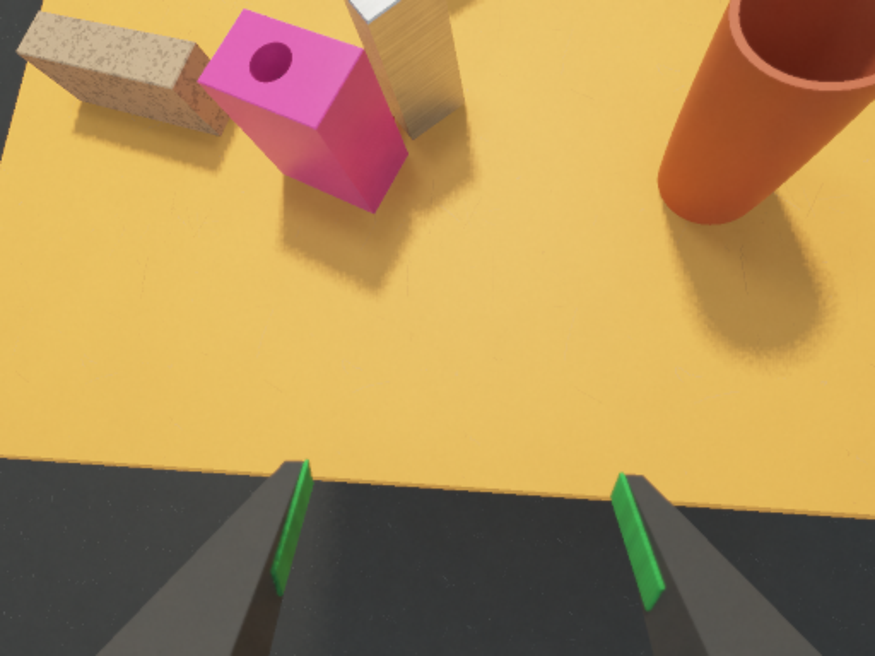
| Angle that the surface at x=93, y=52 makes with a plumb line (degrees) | 90 |
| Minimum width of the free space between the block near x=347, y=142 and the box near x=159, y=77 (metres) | 0.053 |
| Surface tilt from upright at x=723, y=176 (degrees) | 2 |
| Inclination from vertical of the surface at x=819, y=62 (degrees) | 1 |
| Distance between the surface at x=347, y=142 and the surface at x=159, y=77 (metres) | 0.131 |
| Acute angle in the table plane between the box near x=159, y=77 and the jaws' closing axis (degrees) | 18 |
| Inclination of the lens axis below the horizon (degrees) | 74 |
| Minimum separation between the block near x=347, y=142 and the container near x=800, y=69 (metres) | 0.132 |
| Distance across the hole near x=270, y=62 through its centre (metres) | 0.020 |
